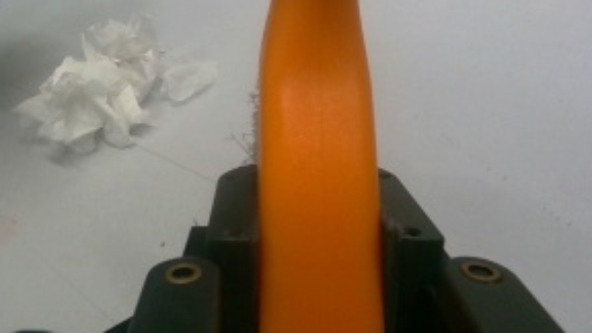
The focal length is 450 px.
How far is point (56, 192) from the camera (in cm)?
28.7
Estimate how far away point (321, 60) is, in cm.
9.1
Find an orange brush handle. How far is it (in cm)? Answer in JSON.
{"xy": [321, 309], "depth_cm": 7.7}
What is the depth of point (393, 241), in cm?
7.7
